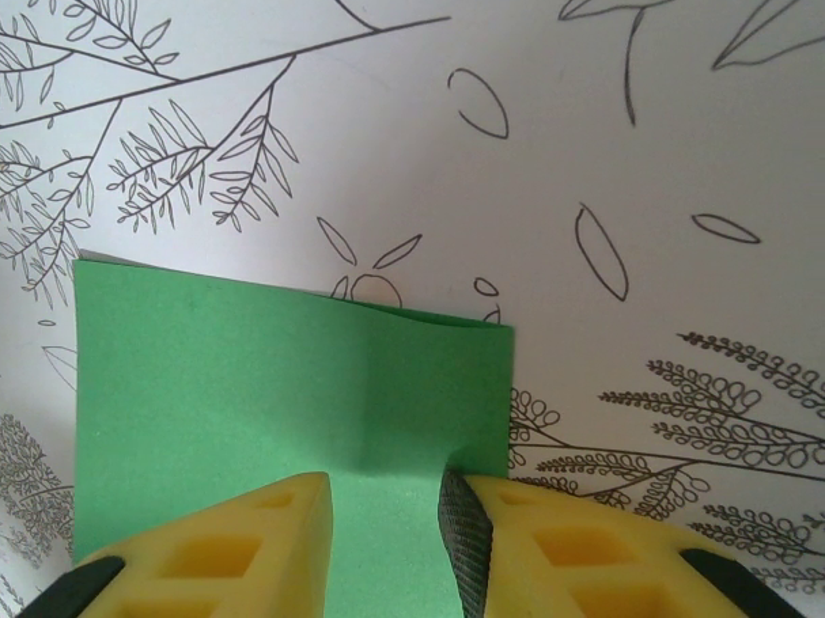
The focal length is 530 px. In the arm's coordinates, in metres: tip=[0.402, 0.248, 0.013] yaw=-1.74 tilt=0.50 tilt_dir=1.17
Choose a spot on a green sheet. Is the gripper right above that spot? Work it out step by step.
Green sheet: at (222, 387)
Spot straight below the gripper: (405, 487)
Gap right in the image ≈ -0.040 m
Gap up in the image ≈ 0.011 m
Image right, in the arm's axes = (cos(yaw), sin(yaw)) = (cos(-1.74), sin(-1.74)) = (-0.168, -0.986)
Image up, in the arm's axes = (-sin(yaw), cos(yaw)) = (0.986, -0.168)
Move = gap right × image right + gap up × image up = -0.040 × (-0.168, -0.986) + 0.011 × (0.986, -0.168) = (0.018, 0.038) m
New position = tip + move = (0.402, 0.248) + (0.018, 0.038) = (0.420, 0.286) m
Distance to move = √(0.018² + 0.038²) = 0.042 m
Lined up (within 0.02 m)? 0.042 ≥ 0.02, so no
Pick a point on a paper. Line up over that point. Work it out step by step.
Paper: at (567, 155)
Spot straight below the gripper: (405, 487)
Gap right in the image ≈ 0.024 m
Gap up in the image ≈ 0.058 m
Image right, in the arm's axes = (cos(yaw), sin(yaw)) = (cos(-1.74), sin(-1.74)) = (-0.168, -0.986)
Image up, in the arm's axes = (-sin(yaw), cos(yaw)) = (0.986, -0.168)
Move = gap right × image right + gap up × image up = 0.024 × (-0.168, -0.986) + 0.058 × (0.986, -0.168) = (0.053, -0.033) m
New position = tip + move = (0.402, 0.248) + (0.053, -0.033) = (0.455, 0.215) m
Distance to move = √(0.053² + (-0.033)²) = 0.062 m
Lined up before the move (within 0.02 m)? 0.062 ≥ 0.02, so no
